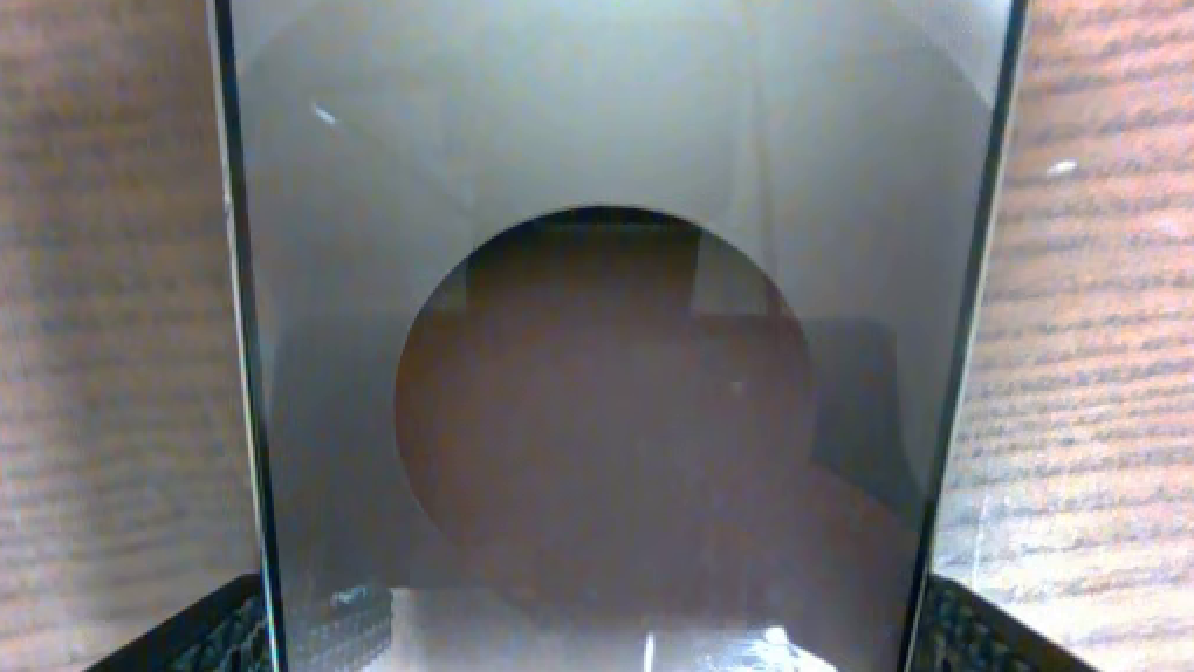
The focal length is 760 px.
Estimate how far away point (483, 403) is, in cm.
9.0
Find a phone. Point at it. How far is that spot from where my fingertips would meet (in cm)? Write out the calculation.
Where the fingertips would meet: at (594, 624), depth ≈ 9.5 cm
Phone: at (614, 153), depth ≈ 8.2 cm
Ahead = object depth - fingertip depth = 8.2 - 9.5 = -1.3 cm
Right of the fingertips ≈ 0.2 cm
Down from the fingertips ≈ -5.5 cm
Straight-line distance = sqrt(ahead^2 + right^2 + down^2) = sqrt((-1.3)^2 + 0.2^2 + (-5.5)^2) = 5.7 cm
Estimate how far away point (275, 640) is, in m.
0.098
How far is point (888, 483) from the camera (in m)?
0.096
